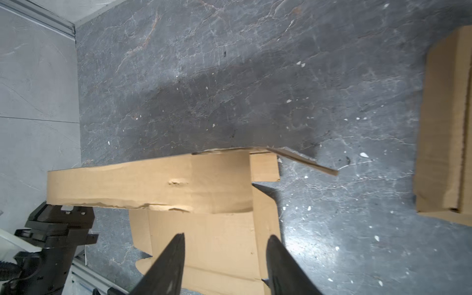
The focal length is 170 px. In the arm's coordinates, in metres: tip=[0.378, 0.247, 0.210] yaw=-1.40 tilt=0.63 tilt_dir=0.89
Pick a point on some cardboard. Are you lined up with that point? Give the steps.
Cardboard: pixel (182, 187)
Going straight down, the gripper lands at: (274, 179)
Gap right in the picture ≈ -0.056 m
Gap up in the picture ≈ 0.017 m, ignoring height (the point only appears below the landing spot because of the viewpoint)
Picture right, in the arm's axes = (cos(yaw), sin(yaw)) = (cos(-1.40), sin(-1.40)) = (0.170, -0.985)
Picture up, in the arm's axes = (-sin(yaw), cos(yaw)) = (0.985, 0.170)
Move = gap right × picture right + gap up × picture up = -0.056 × (0.170, -0.985) + 0.017 × (0.985, 0.170) = (0.007, 0.058) m
New position = tip + move = (0.378, 0.247) + (0.007, 0.058) = (0.385, 0.305) m
Distance to move = √(0.007² + 0.058²) = 0.058 m
Lined up (within 0.02 m)? 0.058 ≥ 0.02, so no
